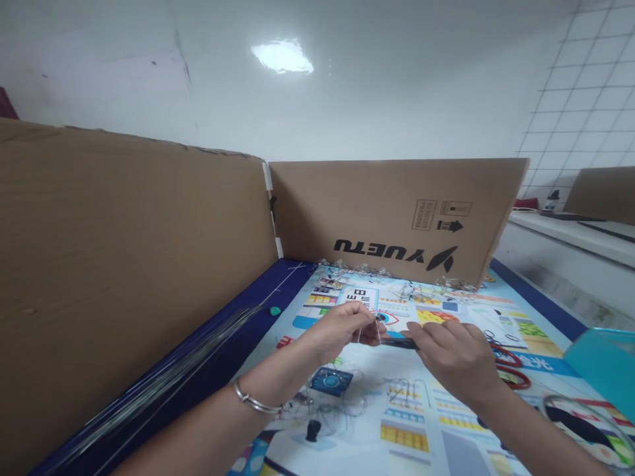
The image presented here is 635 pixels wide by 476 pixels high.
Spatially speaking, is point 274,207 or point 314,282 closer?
point 314,282

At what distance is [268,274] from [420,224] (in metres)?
0.511

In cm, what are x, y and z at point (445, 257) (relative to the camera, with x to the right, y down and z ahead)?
(35.8, 7.3, 55.6)

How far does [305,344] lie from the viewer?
254mm

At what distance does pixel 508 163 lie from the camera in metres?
0.407

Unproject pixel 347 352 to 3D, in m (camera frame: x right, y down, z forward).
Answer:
(0.055, 0.275, 0.377)

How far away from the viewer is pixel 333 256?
719 mm

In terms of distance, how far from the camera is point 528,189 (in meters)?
0.939

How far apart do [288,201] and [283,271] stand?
31.3 centimetres

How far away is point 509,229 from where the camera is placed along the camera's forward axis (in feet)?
2.891

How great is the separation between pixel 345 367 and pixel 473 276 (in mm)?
451

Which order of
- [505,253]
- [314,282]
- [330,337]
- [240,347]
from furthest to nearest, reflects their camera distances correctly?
[505,253] → [314,282] → [240,347] → [330,337]

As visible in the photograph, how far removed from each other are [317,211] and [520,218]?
847 millimetres

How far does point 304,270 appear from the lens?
0.729 m

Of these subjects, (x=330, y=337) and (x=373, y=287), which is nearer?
(x=330, y=337)

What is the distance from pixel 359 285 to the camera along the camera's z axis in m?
0.604

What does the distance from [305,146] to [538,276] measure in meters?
1.271

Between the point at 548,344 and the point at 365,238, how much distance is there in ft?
1.605

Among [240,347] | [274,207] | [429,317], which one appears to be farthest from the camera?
[274,207]

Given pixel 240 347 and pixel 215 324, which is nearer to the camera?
pixel 240 347

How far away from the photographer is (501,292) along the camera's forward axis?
1.823 ft

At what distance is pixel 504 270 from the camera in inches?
30.29

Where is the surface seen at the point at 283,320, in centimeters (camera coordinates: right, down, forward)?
(-7.3, 24.5, 47.8)
